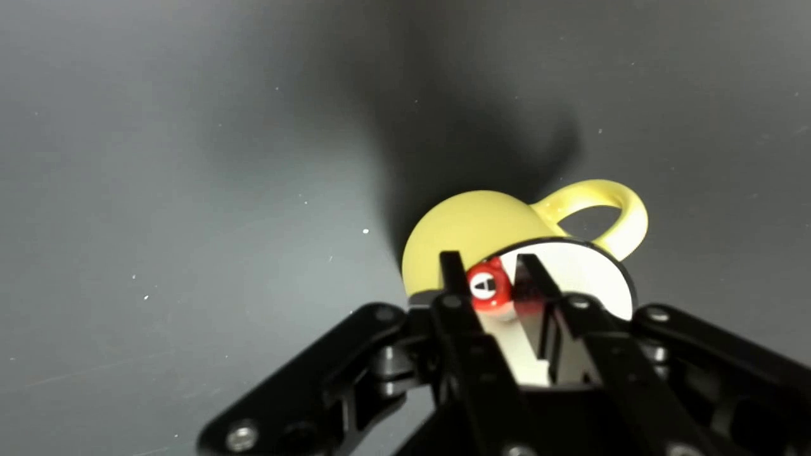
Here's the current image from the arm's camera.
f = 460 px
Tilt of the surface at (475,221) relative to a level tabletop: 86 degrees
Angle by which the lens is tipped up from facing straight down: 24 degrees
